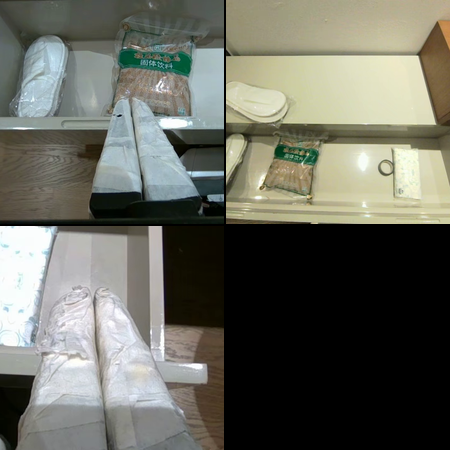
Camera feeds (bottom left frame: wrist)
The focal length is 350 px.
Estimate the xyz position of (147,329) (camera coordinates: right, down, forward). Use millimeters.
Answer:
(37, -9, 397)

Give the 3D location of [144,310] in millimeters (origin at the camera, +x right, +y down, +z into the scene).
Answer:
(35, -32, 414)

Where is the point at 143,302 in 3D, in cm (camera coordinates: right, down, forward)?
(3.5, -4.2, 42.3)

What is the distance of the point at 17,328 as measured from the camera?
1.571 ft

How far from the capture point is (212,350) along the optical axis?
948 millimetres

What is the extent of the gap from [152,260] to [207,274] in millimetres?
634

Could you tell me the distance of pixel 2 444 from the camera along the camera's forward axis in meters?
0.62

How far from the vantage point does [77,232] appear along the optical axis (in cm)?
56.2

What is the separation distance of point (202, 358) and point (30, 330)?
1.892 ft

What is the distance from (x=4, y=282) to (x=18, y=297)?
0.03 meters

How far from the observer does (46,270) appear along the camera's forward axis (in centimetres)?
51.8

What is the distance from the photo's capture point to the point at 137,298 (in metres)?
0.46

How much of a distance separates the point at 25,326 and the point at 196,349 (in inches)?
22.48

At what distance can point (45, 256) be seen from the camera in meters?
0.52

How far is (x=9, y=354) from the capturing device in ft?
1.01

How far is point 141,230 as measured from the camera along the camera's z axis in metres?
0.46
